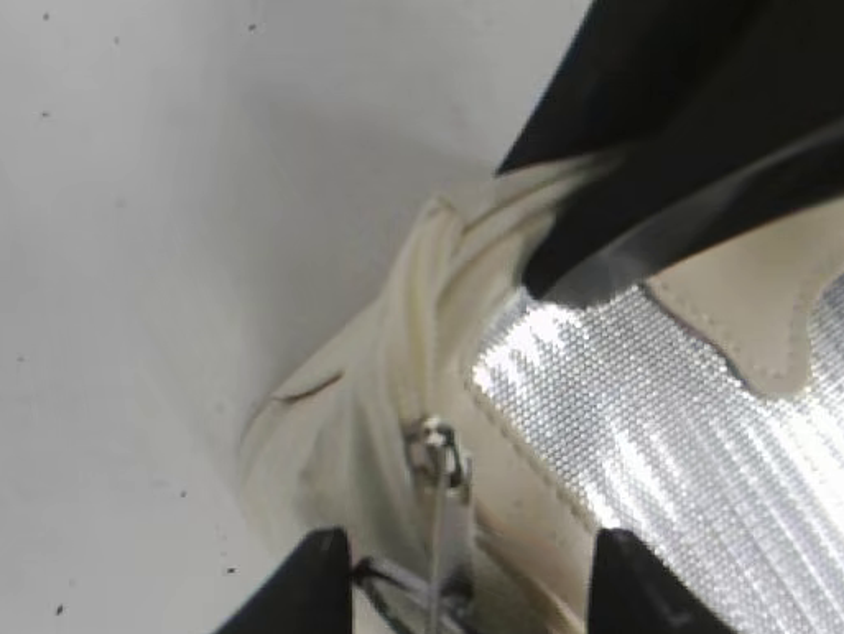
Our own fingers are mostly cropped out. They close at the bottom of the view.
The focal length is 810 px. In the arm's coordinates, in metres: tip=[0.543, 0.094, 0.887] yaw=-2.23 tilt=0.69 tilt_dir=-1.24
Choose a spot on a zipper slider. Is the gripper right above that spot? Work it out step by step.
Zipper slider: pixel (446, 466)
Going straight down, the gripper lands at: (469, 604)
Error right in the image ≈ -0.006 m
Error up in the image ≈ 0.019 m
Image right, in the arm's axes = (cos(yaw), sin(yaw)) = (cos(-2.23), sin(-2.23)) = (-0.612, -0.790)
Image up, in the arm's axes = (-sin(yaw), cos(yaw)) = (0.790, -0.612)
Move = error right × image right + error up × image up = -0.006 × (-0.612, -0.790) + 0.019 × (0.790, -0.612) = (0.019, -0.007) m
Goal = tip + move = (0.543, 0.094) + (0.019, -0.007) = (0.562, 0.087) m
Distance to move = √(0.019² + (-0.007)²) = 0.02025 m
Lined up (within 0.02 m)? 0.02025 ≥ 0.02, so no
